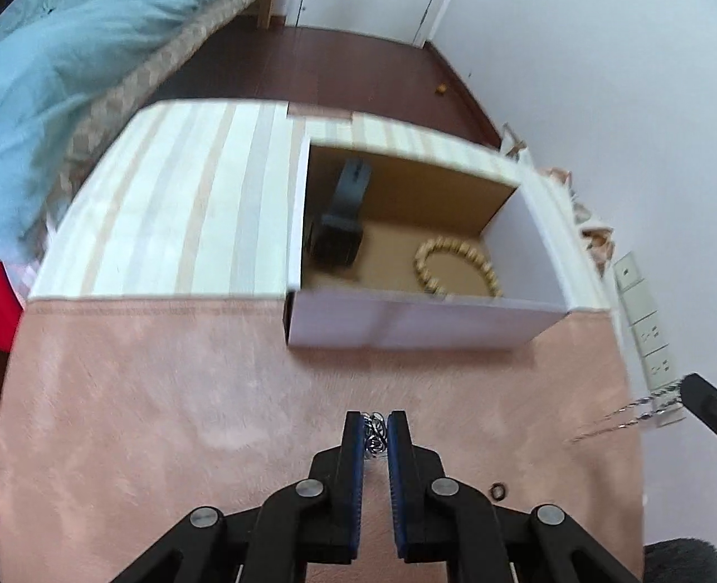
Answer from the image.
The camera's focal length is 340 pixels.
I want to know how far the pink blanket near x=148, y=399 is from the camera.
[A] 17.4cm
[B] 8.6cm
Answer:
A
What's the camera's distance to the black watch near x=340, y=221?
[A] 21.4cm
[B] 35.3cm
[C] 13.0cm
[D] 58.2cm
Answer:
A
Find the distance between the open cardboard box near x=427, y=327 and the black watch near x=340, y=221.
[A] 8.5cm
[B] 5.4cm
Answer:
A
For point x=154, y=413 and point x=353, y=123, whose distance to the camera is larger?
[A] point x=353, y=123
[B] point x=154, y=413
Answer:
A
